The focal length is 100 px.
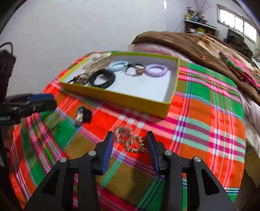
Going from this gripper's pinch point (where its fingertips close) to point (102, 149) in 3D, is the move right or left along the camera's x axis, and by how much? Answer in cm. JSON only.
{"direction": "left", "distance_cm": 2.5}

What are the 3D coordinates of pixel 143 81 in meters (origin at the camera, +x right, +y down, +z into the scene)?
(0.030, -0.054, 0.194)

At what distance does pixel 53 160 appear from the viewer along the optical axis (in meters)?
0.11

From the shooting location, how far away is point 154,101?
0.12 metres

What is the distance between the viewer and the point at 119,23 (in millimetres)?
782

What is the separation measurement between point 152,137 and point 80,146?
104mm

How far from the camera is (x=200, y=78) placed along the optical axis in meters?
0.18

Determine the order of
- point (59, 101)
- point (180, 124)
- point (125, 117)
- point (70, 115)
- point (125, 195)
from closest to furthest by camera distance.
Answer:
point (125, 195) → point (180, 124) → point (125, 117) → point (70, 115) → point (59, 101)

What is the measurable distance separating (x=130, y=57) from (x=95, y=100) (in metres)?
0.15

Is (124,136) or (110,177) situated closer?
(110,177)

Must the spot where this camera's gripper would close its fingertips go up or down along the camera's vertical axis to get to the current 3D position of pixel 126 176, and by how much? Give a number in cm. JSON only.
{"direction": "down", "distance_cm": 4.2}

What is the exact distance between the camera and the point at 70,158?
0.12 m

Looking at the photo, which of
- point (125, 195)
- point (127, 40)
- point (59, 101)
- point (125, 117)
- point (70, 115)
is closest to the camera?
point (125, 195)

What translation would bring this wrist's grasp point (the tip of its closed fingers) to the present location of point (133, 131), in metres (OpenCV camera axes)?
(0.004, -0.005, 0.004)

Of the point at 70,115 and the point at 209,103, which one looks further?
the point at 70,115

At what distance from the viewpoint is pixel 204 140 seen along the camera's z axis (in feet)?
0.34

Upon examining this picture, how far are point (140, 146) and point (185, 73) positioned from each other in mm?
194

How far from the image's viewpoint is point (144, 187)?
0.09 meters

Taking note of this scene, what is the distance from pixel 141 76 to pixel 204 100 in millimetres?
140

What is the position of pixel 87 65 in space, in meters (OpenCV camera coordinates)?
(-0.106, -0.112, 0.224)

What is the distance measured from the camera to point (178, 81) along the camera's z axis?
0.18 metres

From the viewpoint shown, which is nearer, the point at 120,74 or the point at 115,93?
the point at 115,93

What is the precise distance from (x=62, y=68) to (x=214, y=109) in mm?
1086

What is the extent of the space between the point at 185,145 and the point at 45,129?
262mm

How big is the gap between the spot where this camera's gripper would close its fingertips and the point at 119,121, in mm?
30

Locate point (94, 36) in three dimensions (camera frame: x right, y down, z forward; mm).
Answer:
(-338, -722, 751)

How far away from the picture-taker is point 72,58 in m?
0.76
